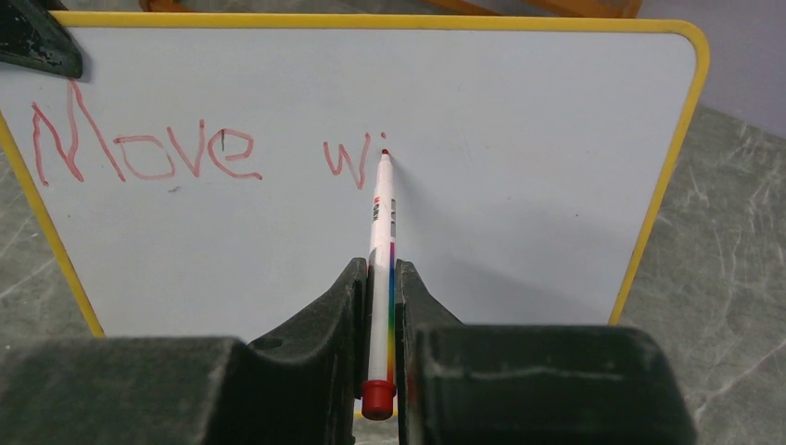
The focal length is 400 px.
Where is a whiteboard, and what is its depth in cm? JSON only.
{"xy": [206, 217], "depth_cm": 21.8}
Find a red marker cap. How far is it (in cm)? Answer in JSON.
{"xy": [377, 389], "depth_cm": 10.1}
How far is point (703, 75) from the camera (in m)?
0.205
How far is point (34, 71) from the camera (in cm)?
17.8
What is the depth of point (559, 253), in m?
0.250
